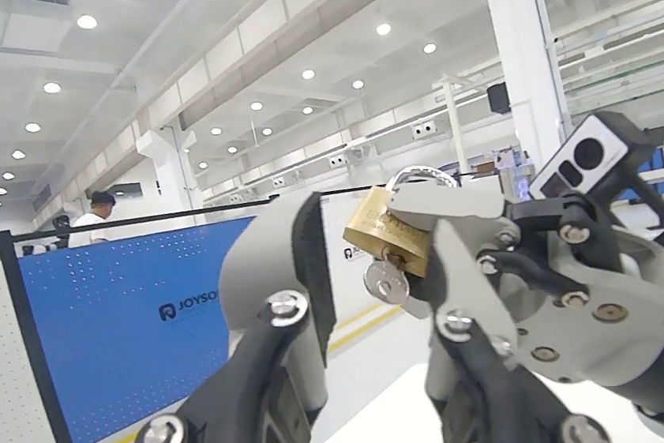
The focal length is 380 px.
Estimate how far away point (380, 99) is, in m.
8.80
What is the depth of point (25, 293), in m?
1.55
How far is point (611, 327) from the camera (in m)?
0.15
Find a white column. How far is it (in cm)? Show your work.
Location: (514, 8)
Edges: (492, 26), (547, 11)
Size in the image = √((547 − 492)² + (26 − 11)²) = 57 px
Actual size ≈ 85.4 cm
Distance from the camera = focal length × actual size / size in the image = 380 × 85.4 / 57 = 569.3 cm
